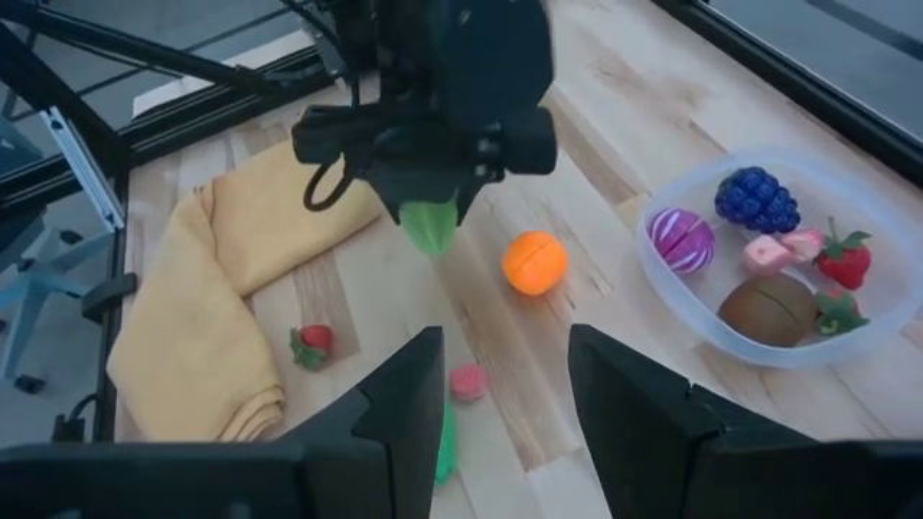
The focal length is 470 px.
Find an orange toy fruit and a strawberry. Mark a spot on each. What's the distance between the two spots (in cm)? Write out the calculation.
Orange toy fruit: pixel (537, 254), depth ≈ 37.6 cm
Strawberry: pixel (844, 260), depth ≈ 34.5 cm
Gap across the image ≈ 22.4 cm
Depth gap = 37.6 - 34.5 = 3.1 cm
Total distance = sqrt(gap across the image^2 + depth gap^2) = sqrt(22.4^2 + 3.1^2) = 22.6 cm
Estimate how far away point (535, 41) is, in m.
0.213
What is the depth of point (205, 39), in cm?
263.1
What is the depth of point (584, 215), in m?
0.445
